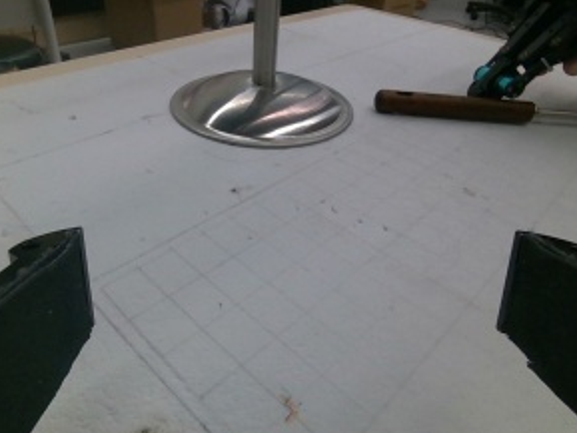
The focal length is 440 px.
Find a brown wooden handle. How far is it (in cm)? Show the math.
Pixel: (440, 106)
Edges: (375, 100), (534, 114)
Size in pixels = √((534 − 375)² + (114 − 100)²) = 160 px
Real size ≈ 13.6 cm
Depth = focal length × real size ÷ size in pixels = 440 × 13.6 ÷ 160 = 37.4 cm
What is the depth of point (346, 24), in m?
0.635
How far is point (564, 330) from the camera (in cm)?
8.0
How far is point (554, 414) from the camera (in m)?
0.156
